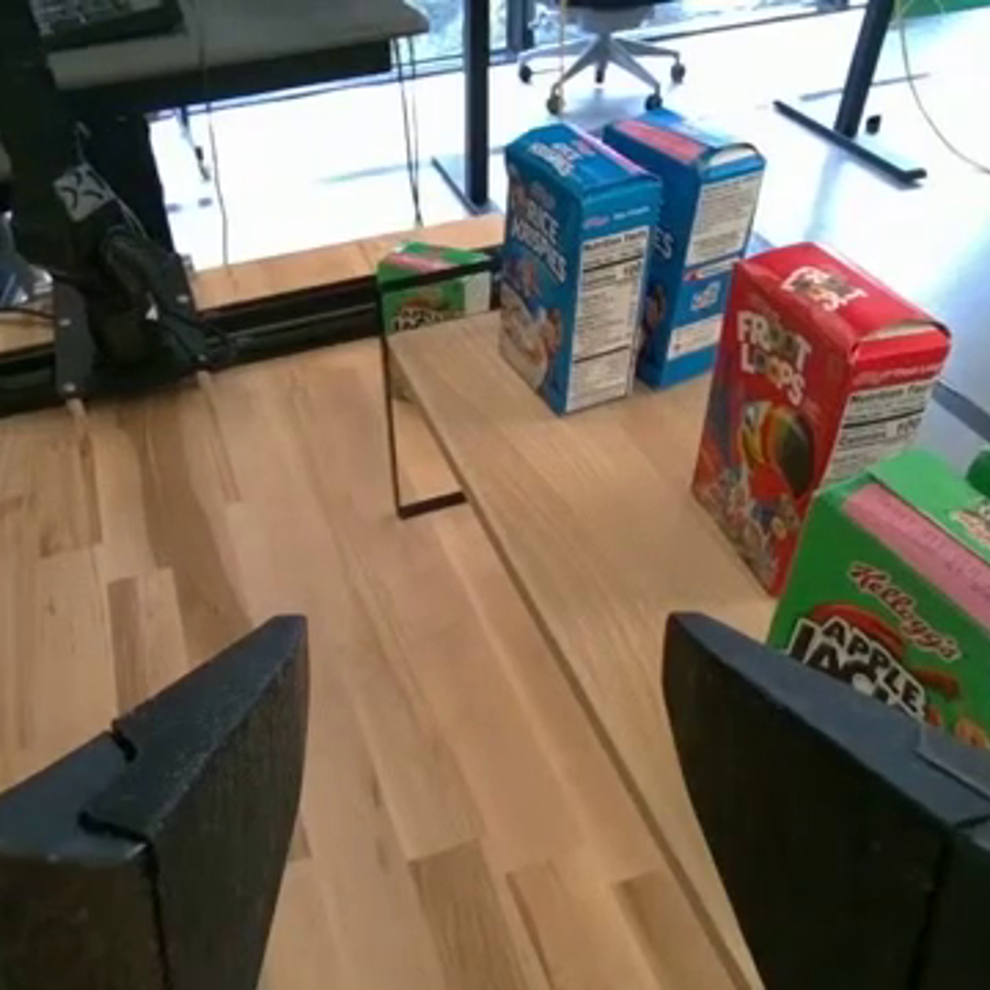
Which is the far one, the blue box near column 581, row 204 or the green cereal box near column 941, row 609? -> the blue box
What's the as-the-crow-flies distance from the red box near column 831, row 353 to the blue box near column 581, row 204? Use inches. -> 5.3 inches
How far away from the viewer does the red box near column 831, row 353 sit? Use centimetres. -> 30.3 centimetres
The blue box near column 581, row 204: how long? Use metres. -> 0.134 metres
